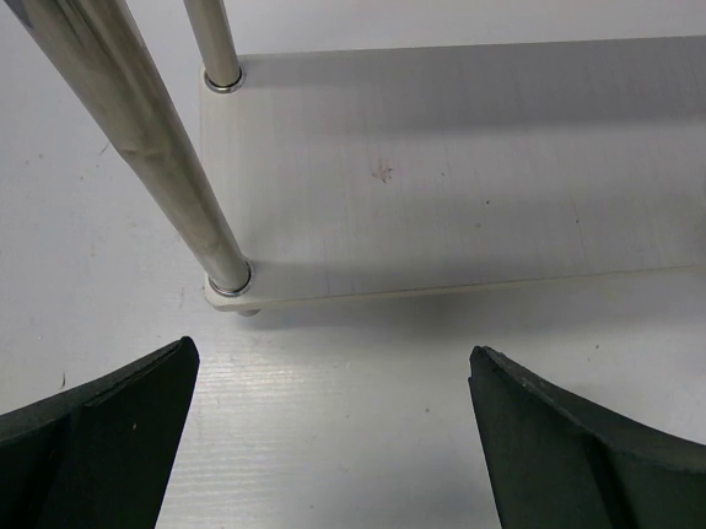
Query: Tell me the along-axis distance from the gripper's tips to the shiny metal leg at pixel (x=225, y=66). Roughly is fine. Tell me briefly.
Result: 26 cm.
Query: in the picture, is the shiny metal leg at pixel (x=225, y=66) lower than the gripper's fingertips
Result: No.
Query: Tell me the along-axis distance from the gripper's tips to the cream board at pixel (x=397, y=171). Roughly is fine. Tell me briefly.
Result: 21 cm.
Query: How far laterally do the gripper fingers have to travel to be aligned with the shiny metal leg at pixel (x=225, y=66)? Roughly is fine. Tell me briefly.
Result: Best guess: 9 cm to the left.
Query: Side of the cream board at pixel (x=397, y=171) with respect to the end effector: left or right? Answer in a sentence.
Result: Pretty sure it's right.
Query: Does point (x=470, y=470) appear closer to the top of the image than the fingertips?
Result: No.
